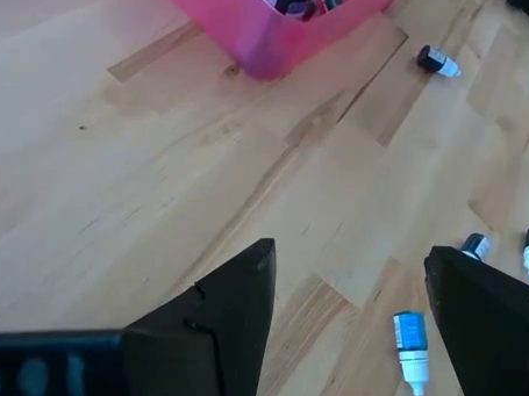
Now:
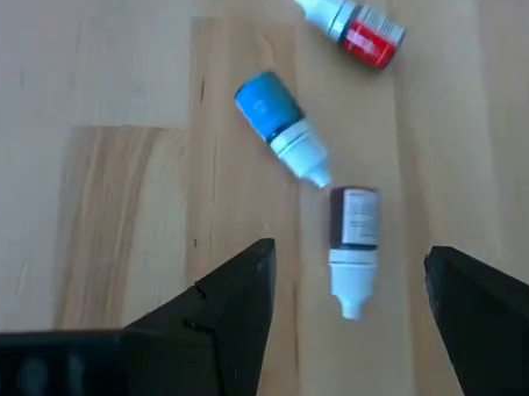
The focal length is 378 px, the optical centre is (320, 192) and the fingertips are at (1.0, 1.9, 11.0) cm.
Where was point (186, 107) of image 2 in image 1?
[365, 300]
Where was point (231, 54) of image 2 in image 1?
[399, 286]
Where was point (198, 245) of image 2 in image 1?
[335, 382]
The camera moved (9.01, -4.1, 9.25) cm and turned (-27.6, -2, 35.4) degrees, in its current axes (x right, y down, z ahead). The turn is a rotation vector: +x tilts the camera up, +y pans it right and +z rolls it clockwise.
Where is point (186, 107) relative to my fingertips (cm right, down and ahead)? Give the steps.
In image 1: (365, 300)
Lens distortion: small
Without the rotation = (365, 300) rotated by (27.6, 2, -35.4) degrees = (377, 75)
Shift in x = 377 - 186 = 191 px
Pixels from centre = 377 - 320 = 57 px
Depth = (focal length · move right - pixels from centre · move ahead) / shift = (378 · 9.01 - 57 · 9.25) / 191 = (3405.78 - 527.25) / 191 = 2878.53 / 191 = 15.1 cm
Right of the camera = (x - centre x) · depth / focal length = (186 - 320) · 15.1 / 378 = -5.4 cm
Down from the camera = (y - centre y) · depth / focal length = (107 - 192) · 15.1 / 378 = -3.4 cm
From the fingertips = (right, down, depth) - fingertips = (-5.4, -3.4, 15.1) - (1.0, 1.9, 11.0) = (-6.4, -5.3, 4.1) cm
Would closing now pinch that exact spot? no
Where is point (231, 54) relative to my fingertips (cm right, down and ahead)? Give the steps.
In image 1: (399, 286)
Lens distortion: small
Without the rotation = (399, 286) rotated by (27.6, 2, -35.4) degrees = (399, 41)
Shift in x = 399 - 231 = 168 px
Pixels from centre = 399 - 320 = 79 px
Depth = (focal length · move right - pixels from centre · move ahead) / shift = (378 · 9.01 - 79 · 9.25) / 168 = (3405.78 - 730.75) / 168 = 2675.03 / 168 = 15.9 cm
Right of the camera = (x - centre x) · depth / focal length = (231 - 320) · 15.9 / 378 = -3.7 cm
Down from the camera = (y - centre y) · depth / focal length = (54 - 192) · 15.9 / 378 = -5.8 cm
From the fingertips = (right, down, depth) - fingertips = (-3.7, -5.8, 15.9) - (1.0, 1.9, 11.0) = (-4.7, -7.7, 4.9) cm
Would closing now pinch that exact spot? no
